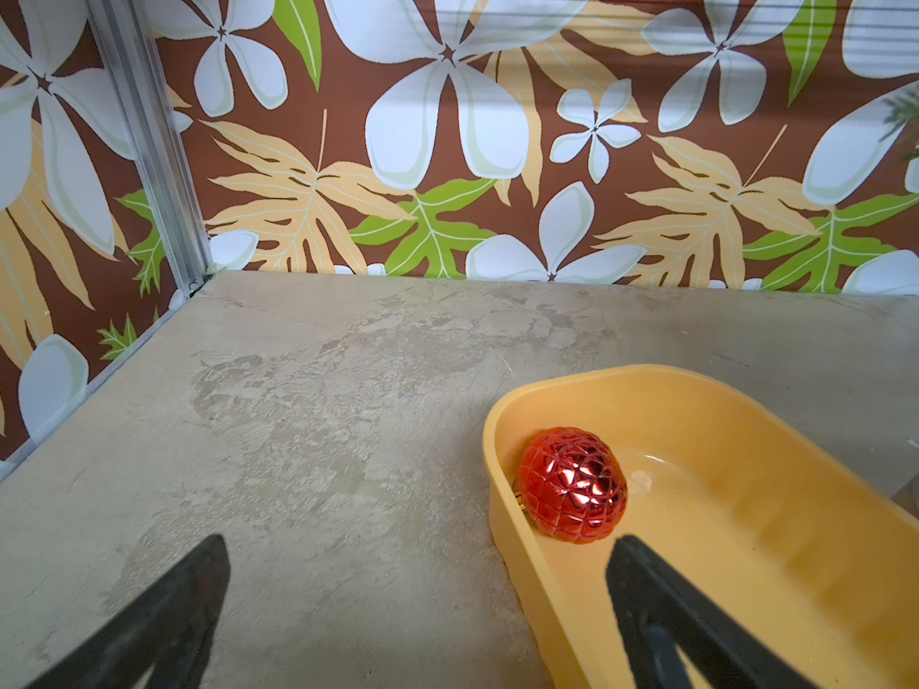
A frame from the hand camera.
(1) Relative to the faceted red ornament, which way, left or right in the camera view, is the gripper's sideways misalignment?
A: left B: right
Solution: A: left
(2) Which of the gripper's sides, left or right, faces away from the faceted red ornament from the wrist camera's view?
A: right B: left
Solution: B: left
